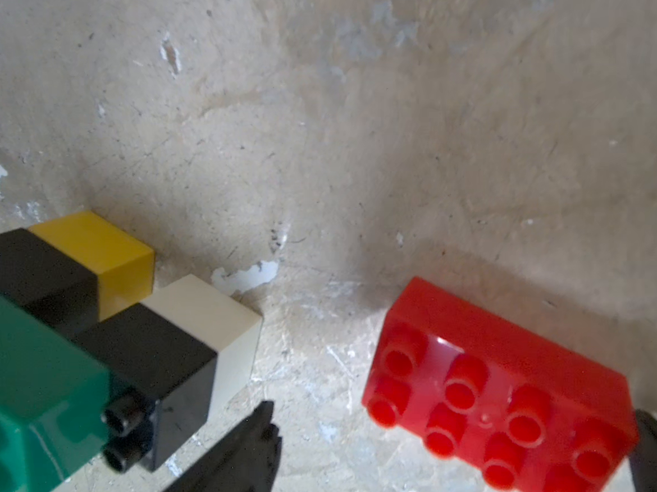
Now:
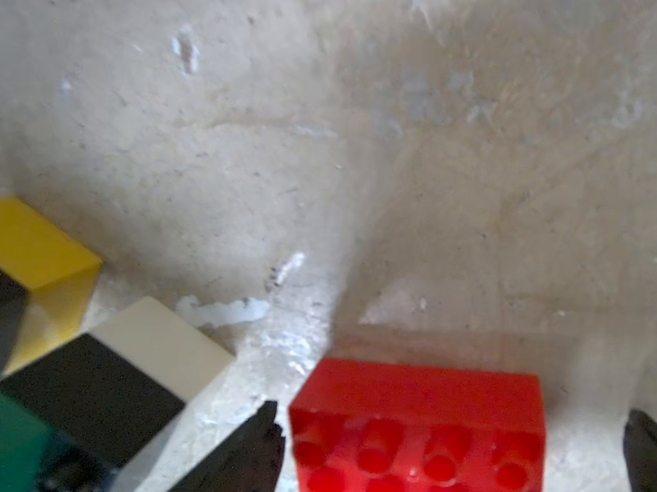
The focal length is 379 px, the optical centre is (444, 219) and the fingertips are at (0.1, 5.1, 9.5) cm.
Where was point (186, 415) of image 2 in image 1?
[223, 368]
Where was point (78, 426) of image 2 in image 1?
[131, 368]
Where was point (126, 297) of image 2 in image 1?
[175, 277]
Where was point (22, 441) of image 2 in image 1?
[89, 378]
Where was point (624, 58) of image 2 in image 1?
out of view
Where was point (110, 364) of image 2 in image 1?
[156, 324]
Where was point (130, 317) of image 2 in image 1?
[171, 288]
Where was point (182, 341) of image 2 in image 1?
[213, 304]
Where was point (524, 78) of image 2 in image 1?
out of view
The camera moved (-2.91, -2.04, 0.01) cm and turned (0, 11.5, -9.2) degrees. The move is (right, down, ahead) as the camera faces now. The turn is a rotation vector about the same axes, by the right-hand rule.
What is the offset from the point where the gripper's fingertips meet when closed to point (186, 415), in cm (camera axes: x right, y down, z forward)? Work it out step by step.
Same point in image 1: (223, 368)
Lens distortion: small
With the camera's turn undone = (223, 368) rotated by (0, -11.5, 9.2) degrees = (80, 342)
Disparity in x = 80 - 186 = -106 px
Pixels from centre = 80 - 444 = -364 px
Depth = (focal length * move right - pixels from centre * move ahead) / disparity = (379 * (-2.91) - (-364) * 0.01) / (-106) = (-1102.89 - (-3.64)) / (-106) = -1099.25 / (-106) = 10.4 cm
Right of the camera ≈ -7.1 cm
Down from the camera ≈ 5.0 cm
Offset = (right, down, depth) - fingertips = (-7.1, 5.0, 10.4) - (0.1, 5.1, 9.5) = (-7.2, -0.1, 0.9) cm
If I closed now, would that point be between the fingertips? no
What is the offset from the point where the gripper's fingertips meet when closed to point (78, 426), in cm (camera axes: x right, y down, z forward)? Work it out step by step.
Same point in image 1: (131, 368)
Lens distortion: small
With the camera's turn undone = (131, 368) rotated by (0, -11.5, 9.2) degrees = (-52, 332)
Disparity in x = -52 - 78 = -130 px
Pixels from centre = -52 - 444 = -496 px
Depth = (focal length * move right - pixels from centre * move ahead) / disparity = (379 * (-2.91) - (-496) * 0.01) / (-130) = (-1102.89 - (-4.96)) / (-130) = -1097.93 / (-130) = 8.4 cm
Right of the camera ≈ -8.1 cm
Down from the camera ≈ 4.3 cm
Offset = (right, down, depth) - fingertips = (-8.1, 4.3, 8.4) - (0.1, 5.1, 9.5) = (-8.2, -0.8, -1.1) cm
If I closed now, would that point be between the fingertips? no
